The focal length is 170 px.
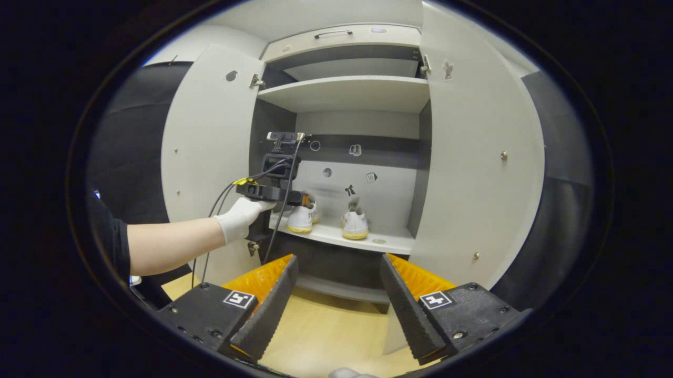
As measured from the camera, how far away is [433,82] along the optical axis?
22.2 centimetres

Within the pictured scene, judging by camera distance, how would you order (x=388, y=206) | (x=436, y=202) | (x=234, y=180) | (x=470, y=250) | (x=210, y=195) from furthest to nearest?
1. (x=388, y=206)
2. (x=234, y=180)
3. (x=210, y=195)
4. (x=436, y=202)
5. (x=470, y=250)

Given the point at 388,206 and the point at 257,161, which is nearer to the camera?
the point at 257,161

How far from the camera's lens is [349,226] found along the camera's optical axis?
0.412 m

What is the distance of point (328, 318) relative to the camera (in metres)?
0.404

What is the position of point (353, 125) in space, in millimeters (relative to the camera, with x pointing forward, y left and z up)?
(608, -64, 301)

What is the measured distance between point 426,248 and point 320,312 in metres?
0.449

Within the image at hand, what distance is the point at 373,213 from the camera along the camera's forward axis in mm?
655

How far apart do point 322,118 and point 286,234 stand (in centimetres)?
59.0

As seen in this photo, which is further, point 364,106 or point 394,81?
point 364,106

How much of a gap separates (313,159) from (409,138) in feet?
1.307

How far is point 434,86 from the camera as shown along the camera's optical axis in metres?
0.225

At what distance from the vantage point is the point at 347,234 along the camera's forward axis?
41.0 centimetres

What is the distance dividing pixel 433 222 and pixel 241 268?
1.771ft

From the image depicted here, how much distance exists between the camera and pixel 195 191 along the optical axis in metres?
0.279

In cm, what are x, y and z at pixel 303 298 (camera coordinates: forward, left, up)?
(49.7, 12.5, -44.2)

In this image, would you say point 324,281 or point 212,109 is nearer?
point 212,109

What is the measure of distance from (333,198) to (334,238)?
0.300 m

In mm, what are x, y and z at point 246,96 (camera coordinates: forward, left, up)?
(354, 263, 319)

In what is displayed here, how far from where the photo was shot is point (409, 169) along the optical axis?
0.581 meters

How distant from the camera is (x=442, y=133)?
0.230 m

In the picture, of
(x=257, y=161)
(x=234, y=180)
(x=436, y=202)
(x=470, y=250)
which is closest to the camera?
(x=470, y=250)

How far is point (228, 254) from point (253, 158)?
335 mm
